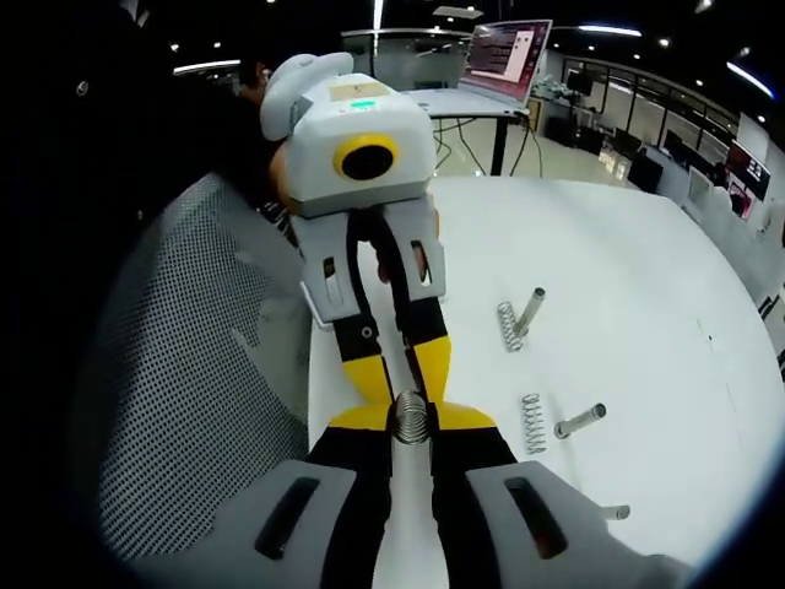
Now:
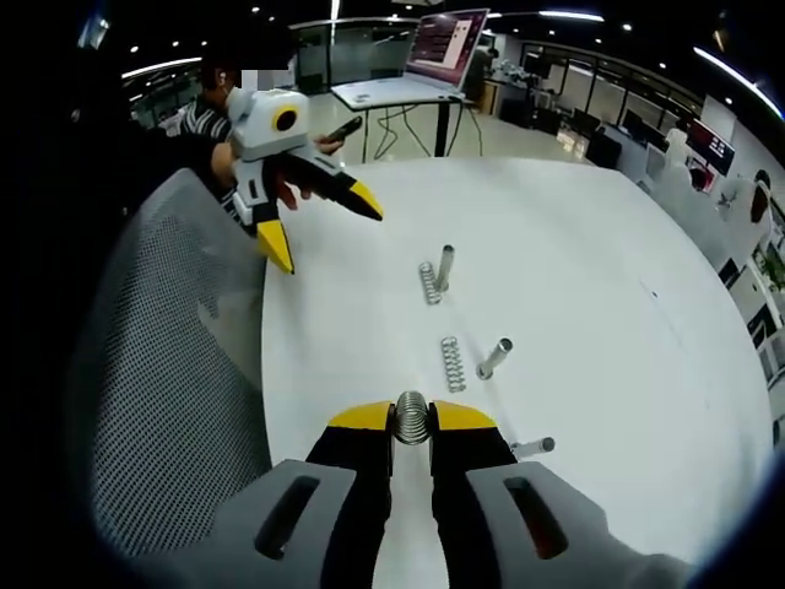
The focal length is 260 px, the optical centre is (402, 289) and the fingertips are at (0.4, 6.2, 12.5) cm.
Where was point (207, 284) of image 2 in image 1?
[242, 299]
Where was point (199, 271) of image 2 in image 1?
[232, 285]
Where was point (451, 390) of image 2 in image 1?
[529, 449]
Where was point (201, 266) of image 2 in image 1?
[235, 280]
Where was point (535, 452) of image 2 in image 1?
[611, 519]
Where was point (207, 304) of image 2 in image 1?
[243, 321]
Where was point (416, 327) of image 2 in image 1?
[493, 375]
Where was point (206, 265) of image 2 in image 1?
[241, 279]
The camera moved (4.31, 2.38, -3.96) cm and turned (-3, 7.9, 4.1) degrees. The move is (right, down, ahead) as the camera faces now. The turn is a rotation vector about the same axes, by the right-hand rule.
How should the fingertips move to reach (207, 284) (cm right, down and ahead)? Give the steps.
Same point in image 1: (242, 299)
Lens distortion: too large to triangulate
Depth ≈ 22.7 cm
Right of the camera ≈ -21.4 cm
Down from the camera ≈ -0.6 cm
From the fingertips = (right, down, depth) - fingertips = (-21.4, -0.6, 22.7) - (0.4, 6.2, 12.5) = (-21.8, -6.8, 10.2) cm
Between the fingers? no
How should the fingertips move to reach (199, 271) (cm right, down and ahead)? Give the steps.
Same point in image 1: (232, 285)
Lens distortion: too large to triangulate
Depth ≈ 21.6 cm
Right of the camera ≈ -21.9 cm
Down from the camera ≈ -1.9 cm
From the fingertips = (right, down, depth) - fingertips = (-21.9, -1.9, 21.6) - (0.4, 6.2, 12.5) = (-22.3, -8.1, 9.1) cm
Between the fingers? no
